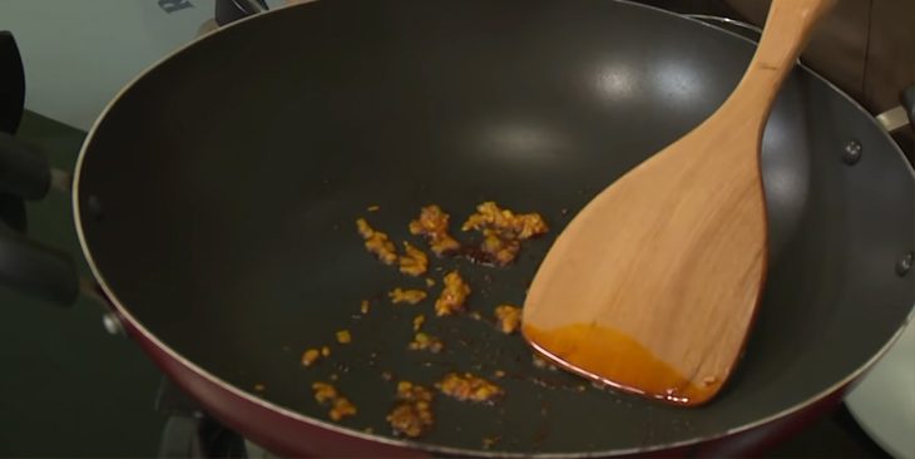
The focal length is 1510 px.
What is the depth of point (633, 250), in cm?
55.8
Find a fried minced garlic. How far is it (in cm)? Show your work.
Location: (504, 230)
Endpoints: (461, 226), (548, 230)
Size in pixels = sqrt((548 - 461)^2 + (230 - 226)^2) = 87 px
Physical size: about 3.6 cm
Depth = focal length * physical size / size in pixels = 1510 * 3.6 / 87 = 62.5 cm
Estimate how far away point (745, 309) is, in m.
0.54
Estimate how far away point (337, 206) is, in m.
0.64
